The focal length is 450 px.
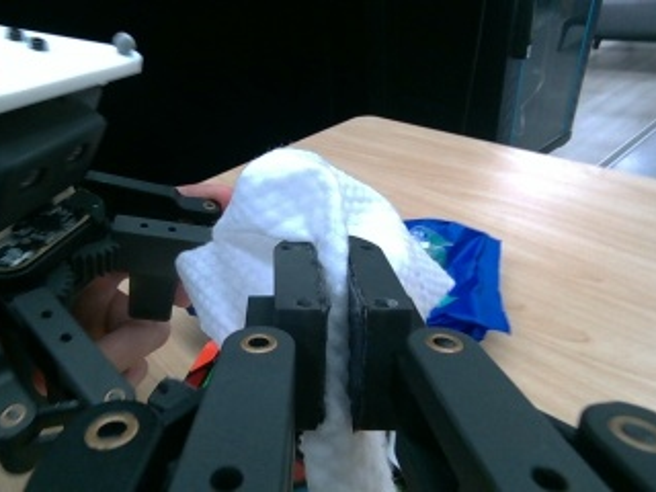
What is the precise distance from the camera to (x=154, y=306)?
178mm

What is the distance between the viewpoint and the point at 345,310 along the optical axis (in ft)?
0.300

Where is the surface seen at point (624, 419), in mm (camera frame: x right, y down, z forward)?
(38, 22, 61)

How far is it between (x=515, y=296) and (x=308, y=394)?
0.934ft

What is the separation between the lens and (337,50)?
4.378 feet

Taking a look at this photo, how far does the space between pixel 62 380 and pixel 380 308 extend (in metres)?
0.086

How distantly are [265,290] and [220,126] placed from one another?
1.034 metres

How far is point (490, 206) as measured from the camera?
433 mm

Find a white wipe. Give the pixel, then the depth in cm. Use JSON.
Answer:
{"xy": [296, 206], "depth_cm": 10.8}

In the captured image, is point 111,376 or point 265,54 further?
point 265,54

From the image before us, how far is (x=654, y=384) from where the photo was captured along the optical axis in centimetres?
26.3

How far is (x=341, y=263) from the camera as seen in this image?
3.79 inches

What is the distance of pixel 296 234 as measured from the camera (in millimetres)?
105

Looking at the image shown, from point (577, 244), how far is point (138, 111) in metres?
0.837

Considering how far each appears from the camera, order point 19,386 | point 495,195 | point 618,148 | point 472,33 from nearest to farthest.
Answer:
point 19,386
point 495,195
point 472,33
point 618,148

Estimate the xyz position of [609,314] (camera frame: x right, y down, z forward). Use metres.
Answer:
(0.184, 0.045, 0.308)

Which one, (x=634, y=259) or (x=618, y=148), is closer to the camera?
(x=634, y=259)

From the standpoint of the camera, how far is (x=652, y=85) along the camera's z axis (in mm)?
2633
